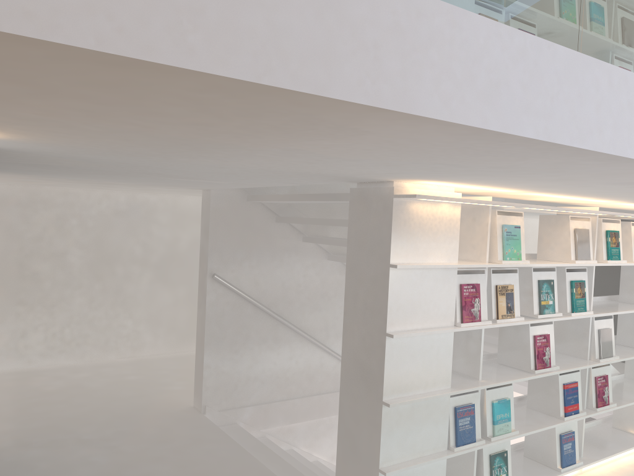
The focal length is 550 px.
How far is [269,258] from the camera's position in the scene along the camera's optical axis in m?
4.75

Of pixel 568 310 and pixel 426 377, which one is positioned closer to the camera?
pixel 426 377

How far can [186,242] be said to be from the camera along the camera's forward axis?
635 cm

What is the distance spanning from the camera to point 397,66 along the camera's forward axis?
988 mm

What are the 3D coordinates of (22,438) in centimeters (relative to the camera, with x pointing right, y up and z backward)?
(-206, -140, -383)

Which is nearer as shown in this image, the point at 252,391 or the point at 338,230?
the point at 252,391

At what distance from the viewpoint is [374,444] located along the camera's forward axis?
267 centimetres

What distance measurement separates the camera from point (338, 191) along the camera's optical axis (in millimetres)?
5087

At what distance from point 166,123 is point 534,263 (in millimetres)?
2537

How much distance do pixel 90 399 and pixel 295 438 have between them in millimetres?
1817

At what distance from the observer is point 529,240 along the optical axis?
9951 millimetres

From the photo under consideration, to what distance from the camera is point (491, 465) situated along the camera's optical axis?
3.11 metres

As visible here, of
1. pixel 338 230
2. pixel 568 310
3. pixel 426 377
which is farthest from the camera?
pixel 338 230

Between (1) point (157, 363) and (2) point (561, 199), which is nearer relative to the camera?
(2) point (561, 199)

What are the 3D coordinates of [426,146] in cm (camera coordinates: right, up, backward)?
(28, 24, -142)

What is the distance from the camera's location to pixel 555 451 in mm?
3484

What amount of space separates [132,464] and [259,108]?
320 cm

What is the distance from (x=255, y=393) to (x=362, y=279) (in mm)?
2403

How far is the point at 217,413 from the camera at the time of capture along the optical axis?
4513 millimetres

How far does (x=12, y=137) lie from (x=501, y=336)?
9.46 feet

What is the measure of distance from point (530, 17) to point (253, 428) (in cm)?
414

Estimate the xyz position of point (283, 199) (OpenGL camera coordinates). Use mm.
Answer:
(-250, 286, -4060)

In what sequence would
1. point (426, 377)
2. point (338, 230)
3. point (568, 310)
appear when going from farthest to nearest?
point (338, 230) > point (568, 310) > point (426, 377)
